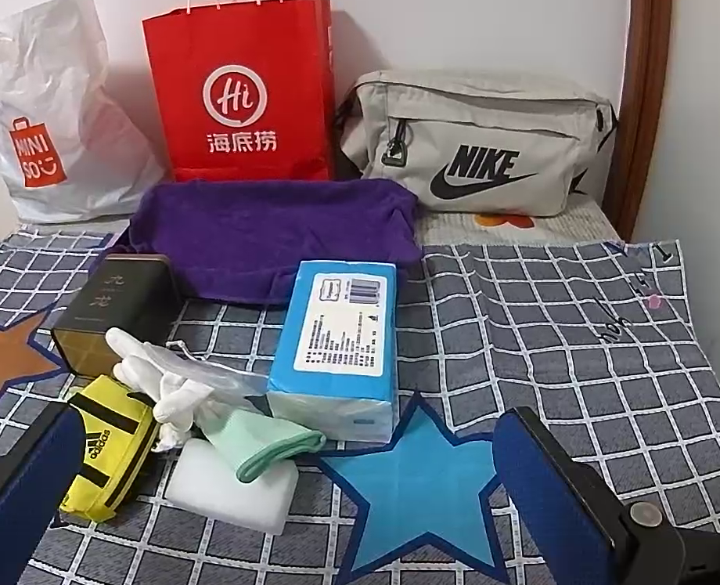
Depth to the purple towel at 273,230, please.
1) 0.579 m
2) 0.282 m
Answer:
1)
Checking: how far is the dark tin at 117,316 from my camera right now?
1) 0.699 m
2) 0.370 m
3) 0.103 m
4) 0.195 m
Answer:
2)
What's the range from the camera to the white foam block at 230,485?
1) 0.061 m
2) 0.290 m
3) 0.133 m
4) 0.028 m
Answer:
2)
Give me the depth of the blue star at 418,508.
1) 0.308 m
2) 0.170 m
3) 0.557 m
Answer:
1)
need distance the blue star at 418,508 to the white foam block at 230,485
1) 0.483 m
2) 0.128 m
3) 0.938 m
4) 0.248 m
Answer:
2)
Verify: the point at 357,114 has smaller depth from the camera than the blue tissue pack at 340,355.
1) No
2) Yes
Answer:
1)
Quick one: depth of the green cloth at 273,438?
1) 0.621 m
2) 0.300 m
Answer:
2)
How far off is the point at 246,525 from whoever took this picture?
1) 0.289 m
2) 0.598 m
3) 1.239 m
Answer:
1)
